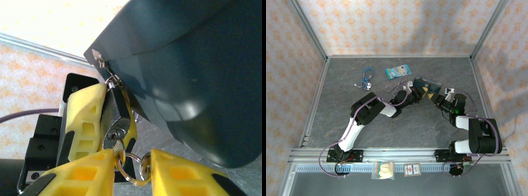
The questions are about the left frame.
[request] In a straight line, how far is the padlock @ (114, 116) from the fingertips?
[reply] 2.6 centimeters.
